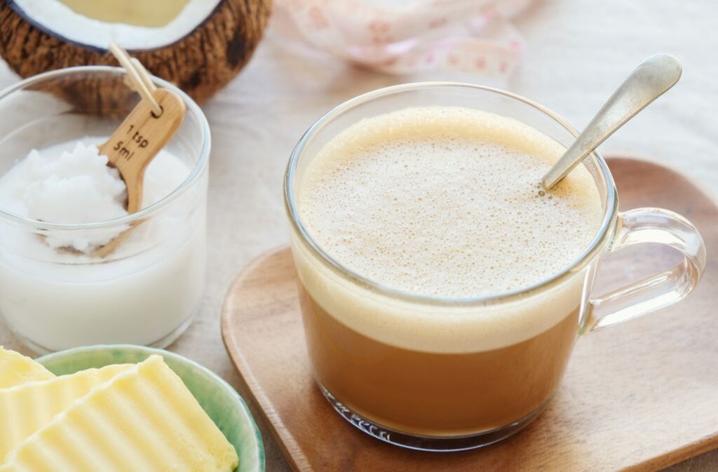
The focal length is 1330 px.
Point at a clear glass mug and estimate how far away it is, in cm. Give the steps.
Position in the image: (459, 350)
Opposite edges: (310, 355), (698, 232)
Span in pixels = √((698 - 310)² + (355 - 232)²) = 407 px
Real span ≈ 11.6 cm
Depth = focal length · real span / span in pixels = 1330 · 11.6 / 407 = 37.9 cm
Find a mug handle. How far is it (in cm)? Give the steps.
Position in the image: (656, 283)
Opposite edges: (587, 332), (685, 218)
Span in pixels = √((685 - 587)² + (332 - 218)²) = 150 px
Real span ≈ 4.5 cm
Depth = focal length · real span / span in pixels = 1330 · 4.5 / 150 = 39.9 cm
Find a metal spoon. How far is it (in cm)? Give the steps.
Position in the image: (619, 110)
Opposite edges: (543, 184), (674, 57)
Span in pixels = √((674 - 543)² + (184 - 57)²) = 182 px
Real span ≈ 5.2 cm
Depth = focal length · real span / span in pixels = 1330 · 5.2 / 182 = 38.0 cm
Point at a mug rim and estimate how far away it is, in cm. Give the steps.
Position in the image: (444, 299)
Opposite edges: (283, 181), (608, 231)
Span in pixels = √((608 - 283)² + (231 - 181)²) = 329 px
Real span ≈ 8.9 cm
Depth = focal length · real span / span in pixels = 1330 · 8.9 / 329 = 36.0 cm
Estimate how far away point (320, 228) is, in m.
0.379
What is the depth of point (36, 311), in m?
0.430
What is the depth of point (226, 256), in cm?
48.6
